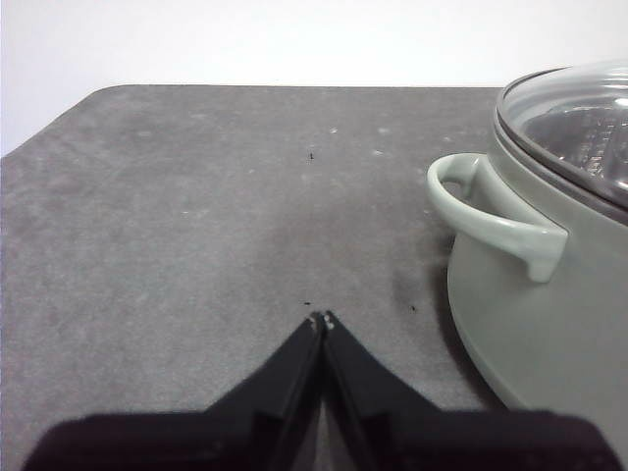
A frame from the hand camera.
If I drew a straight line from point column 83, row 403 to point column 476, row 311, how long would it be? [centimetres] 21.5 cm
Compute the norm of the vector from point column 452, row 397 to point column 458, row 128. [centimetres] 42.5 cm
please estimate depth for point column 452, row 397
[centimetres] 24.7 cm
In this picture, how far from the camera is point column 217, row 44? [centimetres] 70.5 cm
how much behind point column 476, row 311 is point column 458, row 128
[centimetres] 35.7 cm
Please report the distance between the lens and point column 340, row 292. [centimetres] 31.8 cm
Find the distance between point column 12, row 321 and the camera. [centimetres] 29.1 cm
